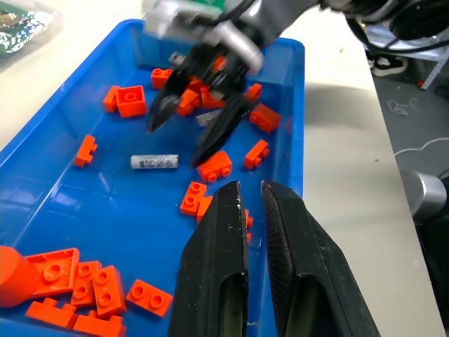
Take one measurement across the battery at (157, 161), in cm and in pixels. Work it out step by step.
True size ≈ 4.5 cm
Edges: (130, 162), (177, 161)
Apparent size = √((177 − 130)² + (162 − 161)²) = 47 px
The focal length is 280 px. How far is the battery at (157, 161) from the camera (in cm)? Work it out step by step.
Depth = focal length × true size / apparent size = 280 × 4.5 / 47 = 26.8 cm
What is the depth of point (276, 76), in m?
0.361
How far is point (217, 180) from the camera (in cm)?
26.8
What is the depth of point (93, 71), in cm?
29.3
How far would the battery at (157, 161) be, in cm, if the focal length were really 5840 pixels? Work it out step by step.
Depth = focal length × true size / apparent size = 5840 × 4.5 / 47 = 559.1 cm
